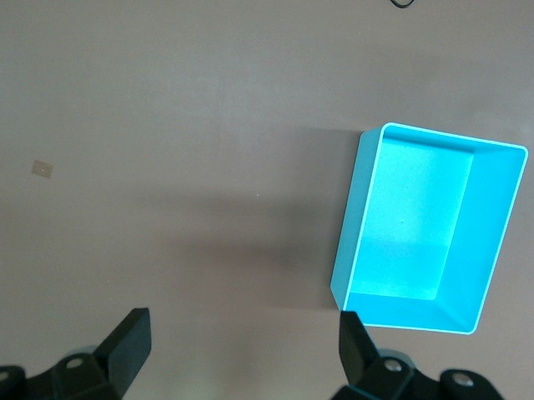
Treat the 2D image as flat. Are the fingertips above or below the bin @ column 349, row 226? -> In the 2D image, the fingertips are below the bin @ column 349, row 226.
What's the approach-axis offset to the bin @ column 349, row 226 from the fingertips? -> That'd be 0.383 m.
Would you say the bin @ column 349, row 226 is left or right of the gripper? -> Pretty sure it's right.
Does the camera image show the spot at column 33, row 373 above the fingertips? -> No.
